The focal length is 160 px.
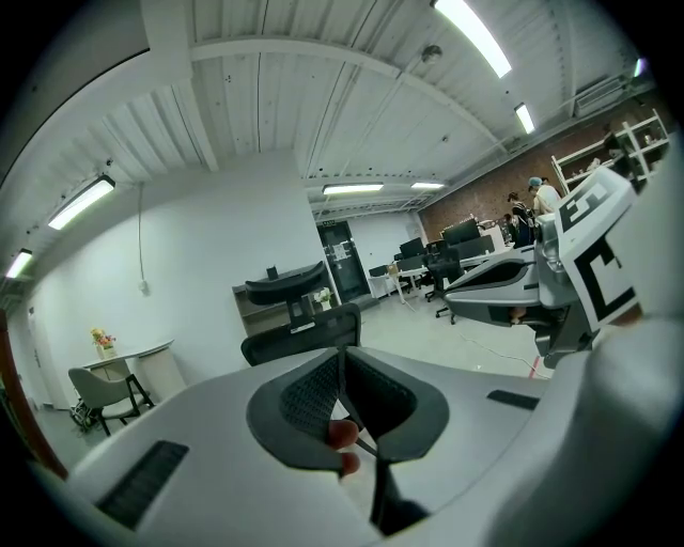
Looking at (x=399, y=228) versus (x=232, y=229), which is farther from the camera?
(x=399, y=228)

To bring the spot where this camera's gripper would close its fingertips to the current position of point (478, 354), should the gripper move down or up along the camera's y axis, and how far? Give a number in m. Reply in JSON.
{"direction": "down", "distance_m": 0.755}

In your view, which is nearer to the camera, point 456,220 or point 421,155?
point 421,155

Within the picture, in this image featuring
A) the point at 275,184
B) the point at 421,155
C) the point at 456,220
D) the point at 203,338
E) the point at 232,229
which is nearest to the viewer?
the point at 203,338

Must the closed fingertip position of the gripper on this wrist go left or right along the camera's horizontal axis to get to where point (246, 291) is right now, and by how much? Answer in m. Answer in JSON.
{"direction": "left", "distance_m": 0.346}

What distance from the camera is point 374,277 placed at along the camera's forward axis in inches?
181.15

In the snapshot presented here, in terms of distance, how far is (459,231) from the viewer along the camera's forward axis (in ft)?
7.031

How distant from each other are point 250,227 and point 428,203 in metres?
5.373

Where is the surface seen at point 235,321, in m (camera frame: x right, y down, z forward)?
(-0.992, 0.468, 1.303)

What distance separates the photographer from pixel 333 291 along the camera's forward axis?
1.586 metres

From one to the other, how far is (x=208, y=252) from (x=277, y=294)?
4.418 feet

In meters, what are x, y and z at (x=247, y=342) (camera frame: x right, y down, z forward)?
(-0.362, 0.274, 0.533)

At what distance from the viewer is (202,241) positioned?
128.5cm

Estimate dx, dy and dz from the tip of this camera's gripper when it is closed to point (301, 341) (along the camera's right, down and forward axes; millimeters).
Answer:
(-170, 228, 491)

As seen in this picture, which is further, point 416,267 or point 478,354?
point 416,267

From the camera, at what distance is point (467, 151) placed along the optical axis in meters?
2.661

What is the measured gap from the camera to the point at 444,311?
2390 millimetres

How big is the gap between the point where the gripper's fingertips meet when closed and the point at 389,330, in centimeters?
263.7

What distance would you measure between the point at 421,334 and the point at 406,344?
11.10 inches

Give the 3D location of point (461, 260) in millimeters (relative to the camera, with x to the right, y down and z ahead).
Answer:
(1762, -157, 2089)

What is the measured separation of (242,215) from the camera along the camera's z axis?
146.8cm

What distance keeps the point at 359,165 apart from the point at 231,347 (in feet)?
10.746

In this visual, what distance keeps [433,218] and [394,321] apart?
4076mm

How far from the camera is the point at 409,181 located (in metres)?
3.506

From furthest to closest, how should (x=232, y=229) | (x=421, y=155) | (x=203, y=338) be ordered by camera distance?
(x=421, y=155)
(x=232, y=229)
(x=203, y=338)

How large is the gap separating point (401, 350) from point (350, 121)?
297.4 cm

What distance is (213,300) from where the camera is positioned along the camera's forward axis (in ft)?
4.120
